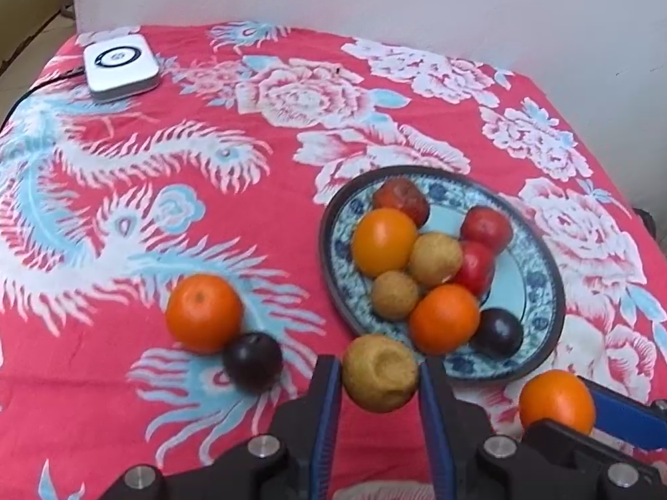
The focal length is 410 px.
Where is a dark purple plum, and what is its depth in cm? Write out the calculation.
Position in the image: (253, 360)
Endpoints: (233, 340), (275, 382)
Apparent size = √((275 - 233)² + (382 - 340)²) = 59 px
Physical size ≈ 2.4 cm
Distance from the camera = focal length × physical size / apparent size = 410 × 2.4 / 59 = 16.7 cm
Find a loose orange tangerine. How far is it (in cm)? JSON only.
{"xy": [204, 313], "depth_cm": 15.4}
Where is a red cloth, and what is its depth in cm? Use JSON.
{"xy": [79, 275], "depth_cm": 17.0}
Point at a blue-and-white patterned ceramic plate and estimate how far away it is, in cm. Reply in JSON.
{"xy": [533, 268], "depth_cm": 24.8}
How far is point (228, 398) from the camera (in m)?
0.16
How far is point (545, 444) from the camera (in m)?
0.13
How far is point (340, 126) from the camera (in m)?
0.29
